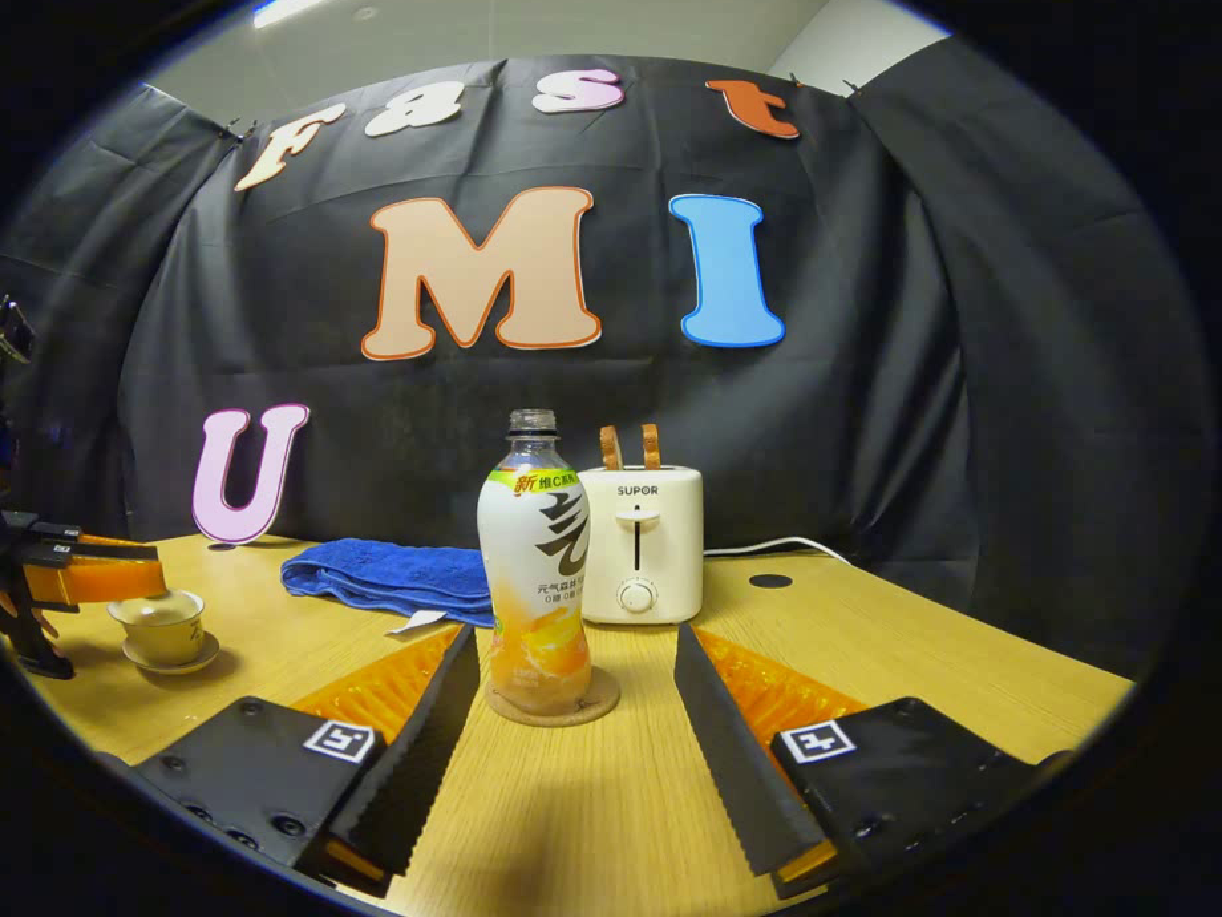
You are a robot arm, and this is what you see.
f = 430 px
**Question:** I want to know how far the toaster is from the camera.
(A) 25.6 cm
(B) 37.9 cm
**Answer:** B

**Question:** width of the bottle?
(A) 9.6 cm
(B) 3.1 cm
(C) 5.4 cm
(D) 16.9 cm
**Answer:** C

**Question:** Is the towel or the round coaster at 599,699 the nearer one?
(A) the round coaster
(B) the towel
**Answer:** A

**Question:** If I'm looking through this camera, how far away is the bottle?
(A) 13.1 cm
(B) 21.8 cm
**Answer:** B

